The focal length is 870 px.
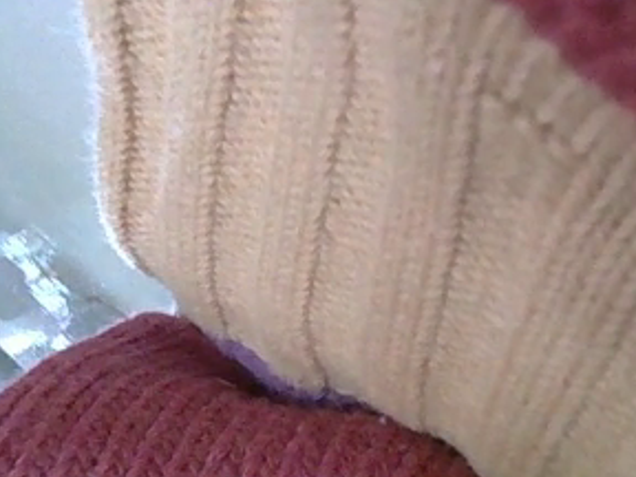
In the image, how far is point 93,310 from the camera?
0.167 metres

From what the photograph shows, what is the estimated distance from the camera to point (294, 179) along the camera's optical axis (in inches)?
2.76

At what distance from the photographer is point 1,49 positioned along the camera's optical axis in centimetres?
13.1

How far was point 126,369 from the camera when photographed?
93mm

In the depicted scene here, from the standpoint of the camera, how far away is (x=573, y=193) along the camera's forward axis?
0.176 ft

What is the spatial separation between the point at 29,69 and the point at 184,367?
2.17 inches

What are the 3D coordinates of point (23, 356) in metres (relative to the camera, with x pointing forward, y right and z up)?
(0.229, -0.072, -0.030)

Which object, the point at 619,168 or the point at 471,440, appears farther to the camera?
the point at 471,440

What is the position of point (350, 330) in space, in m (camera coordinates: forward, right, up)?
(0.074, 0.003, -0.008)

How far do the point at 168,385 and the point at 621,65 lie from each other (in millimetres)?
59

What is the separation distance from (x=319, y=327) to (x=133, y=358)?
2.7 cm

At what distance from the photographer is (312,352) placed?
0.080 m

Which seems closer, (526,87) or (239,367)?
(526,87)

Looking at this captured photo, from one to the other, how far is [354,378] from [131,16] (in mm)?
36

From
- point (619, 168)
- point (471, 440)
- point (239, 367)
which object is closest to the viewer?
point (619, 168)

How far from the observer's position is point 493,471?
0.073 m

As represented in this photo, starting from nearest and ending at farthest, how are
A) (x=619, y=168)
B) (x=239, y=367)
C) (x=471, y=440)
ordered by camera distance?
(x=619, y=168)
(x=471, y=440)
(x=239, y=367)

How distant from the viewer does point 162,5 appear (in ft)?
0.233

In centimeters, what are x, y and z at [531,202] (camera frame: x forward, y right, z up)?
(5.6, 1.4, 0.2)

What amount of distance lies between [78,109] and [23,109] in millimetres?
19

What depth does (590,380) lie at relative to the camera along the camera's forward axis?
0.193 feet

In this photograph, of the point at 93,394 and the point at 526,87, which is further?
the point at 93,394
